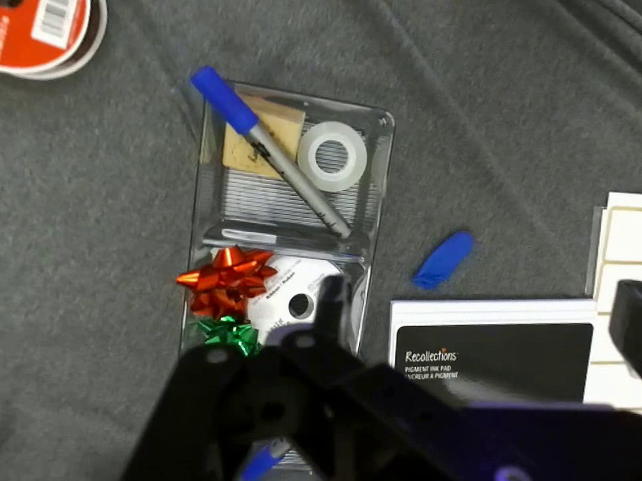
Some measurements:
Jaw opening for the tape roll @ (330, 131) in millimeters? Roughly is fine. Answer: 53 mm
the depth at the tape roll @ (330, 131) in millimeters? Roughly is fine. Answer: 369 mm
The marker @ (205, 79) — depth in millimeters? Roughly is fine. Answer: 299 mm
